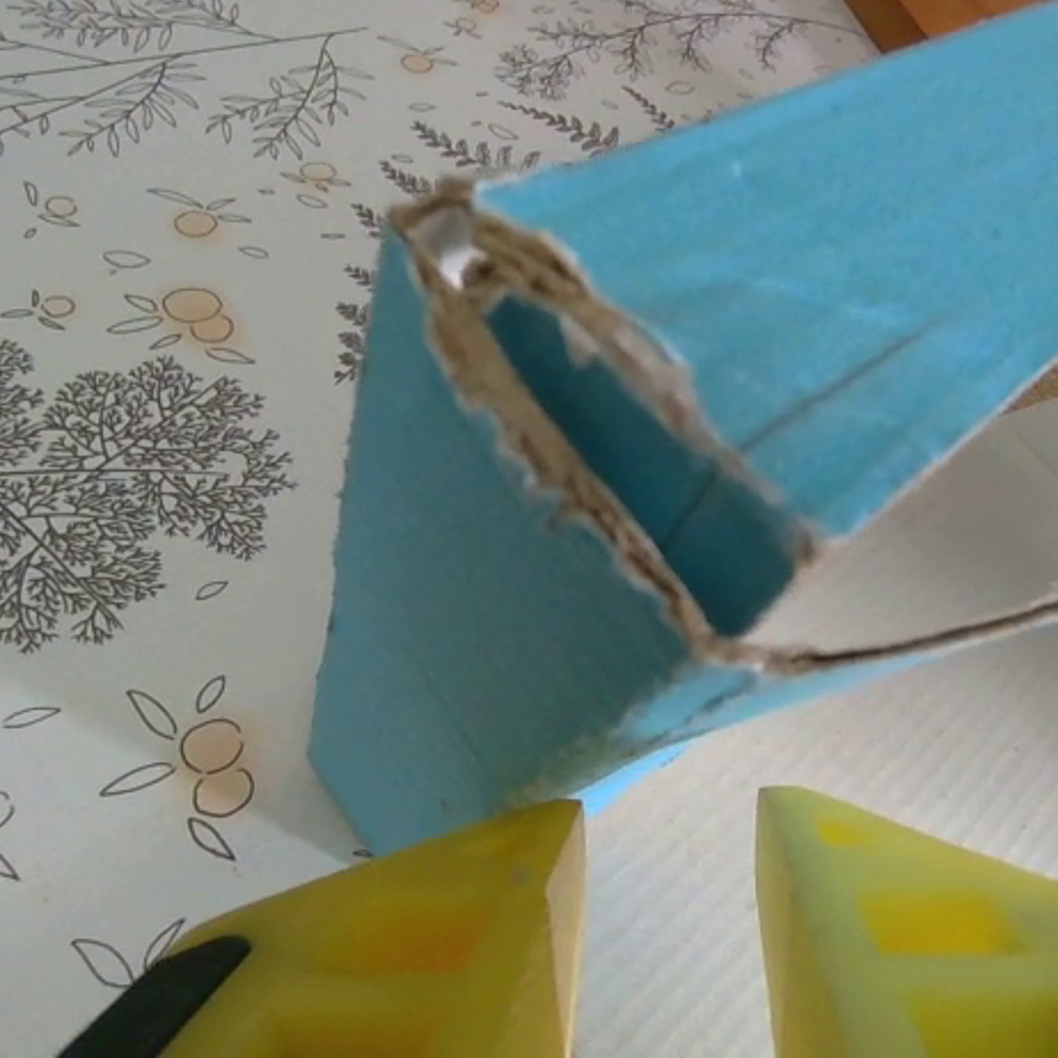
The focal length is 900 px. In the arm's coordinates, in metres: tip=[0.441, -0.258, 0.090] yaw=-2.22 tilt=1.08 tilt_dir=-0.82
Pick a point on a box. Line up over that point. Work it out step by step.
Box: pixel (898, 257)
Where the gripper would land: (547, 943)
Gap right in the picture ≈ -0.002 m
Gap up in the picture ≈ 0.021 m
Picture right, in the arm's axes = (cos(yaw), sin(yaw)) = (cos(-2.22), sin(-2.22)) = (-0.605, -0.797)
Picture up, in the arm's axes = (-sin(yaw), cos(yaw)) = (0.797, -0.605)
Move = gap right * picture right + gap up * picture up = -0.002 * (-0.605, -0.797) + 0.021 * (0.797, -0.605) = (0.018, -0.011) m
New position = tip + move = (0.441, -0.258) + (0.018, -0.011) = (0.459, -0.269) m
Distance to move = sqrt(0.018^2 + (-0.011)^2) = 0.021 m
Lined up already (within 0.02 m)? 0.021 >= 0.02, so no
